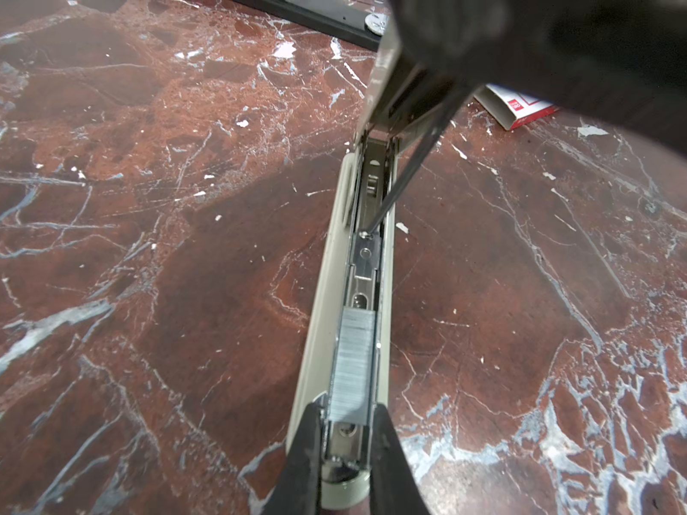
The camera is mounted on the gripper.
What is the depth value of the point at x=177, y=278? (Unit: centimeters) Around 13.2 cm.
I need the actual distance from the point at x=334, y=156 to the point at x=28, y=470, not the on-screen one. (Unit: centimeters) It's about 17.7 cm.
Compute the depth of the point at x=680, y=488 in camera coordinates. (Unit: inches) It's roughly 4.8 in from the lens.
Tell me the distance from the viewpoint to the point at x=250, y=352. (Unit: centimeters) Depth: 12.3 cm.
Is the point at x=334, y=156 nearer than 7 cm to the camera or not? Nope.
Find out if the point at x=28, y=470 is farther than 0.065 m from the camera Yep.
